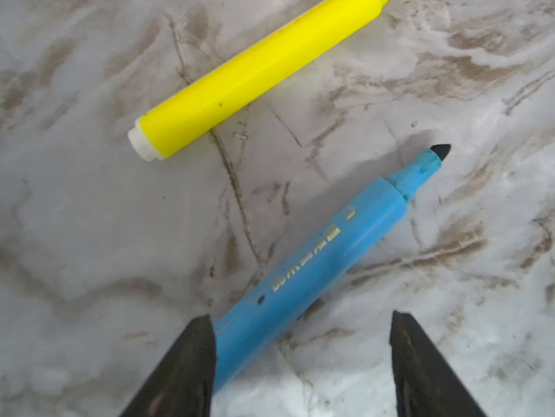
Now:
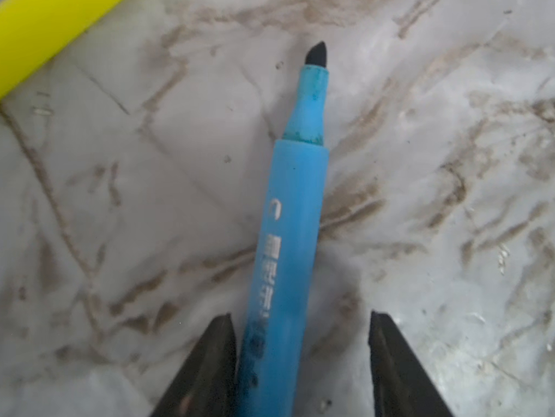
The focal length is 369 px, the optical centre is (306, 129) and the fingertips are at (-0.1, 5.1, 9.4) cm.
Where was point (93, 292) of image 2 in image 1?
[262, 279]
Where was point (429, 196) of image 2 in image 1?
[523, 242]
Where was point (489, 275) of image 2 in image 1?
out of view
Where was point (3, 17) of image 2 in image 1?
[238, 68]
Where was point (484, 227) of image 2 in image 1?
out of view
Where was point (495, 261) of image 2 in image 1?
out of view
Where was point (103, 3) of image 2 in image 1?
[296, 66]
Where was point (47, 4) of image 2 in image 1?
[266, 63]
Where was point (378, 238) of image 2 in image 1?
[481, 270]
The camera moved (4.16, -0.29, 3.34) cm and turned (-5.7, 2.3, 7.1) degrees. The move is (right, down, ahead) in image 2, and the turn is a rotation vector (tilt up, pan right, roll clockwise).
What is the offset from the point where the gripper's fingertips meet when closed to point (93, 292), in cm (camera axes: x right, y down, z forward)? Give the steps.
Same point in image 1: (262, 279)
Lens distortion: small
Without the rotation = (262, 279) rotated by (5.7, -2.3, -7.1) degrees = (265, 243)
Shift in x = 265 - 93 = 172 px
Pixels from centre = 265 - 306 = -41 px
Depth = (focal length * move right - pixels from centre * move ahead) / shift = (369 * 4.16 - (-41) * 3.34) / 172 = (1535.04 - (-136.94)) / 172 = 1671.98 / 172 = 9.7 cm
Right of the camera ~ -5.6 cm
Down from the camera ~ 4.0 cm
Offset = (right, down, depth) - fingertips = (-5.6, 4.0, 9.7) - (-0.1, 5.1, 9.4) = (-5.5, -1.1, 0.3) cm
Between the fingers? no
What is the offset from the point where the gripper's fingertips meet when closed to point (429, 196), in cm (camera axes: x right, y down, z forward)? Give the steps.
Same point in image 1: (523, 242)
Lens distortion: small
Without the rotation = (523, 242) rotated by (5.7, -2.3, -7.1) degrees = (509, 176)
Shift in x = 509 - 429 = 80 px
Pixels from centre = 509 - 306 = 203 px
Depth = (focal length * move right - pixels from centre * move ahead) / shift = (369 * 4.16 - 203 * 3.34) / 80 = (1535.04 - 678.02) / 80 = 857.02 / 80 = 10.7 cm
Right of the camera ~ 3.6 cm
Down from the camera ~ 1.8 cm
Offset = (right, down, depth) - fingertips = (3.6, 1.8, 10.7) - (-0.1, 5.1, 9.4) = (3.7, -3.3, 1.3) cm
Between the fingers? no
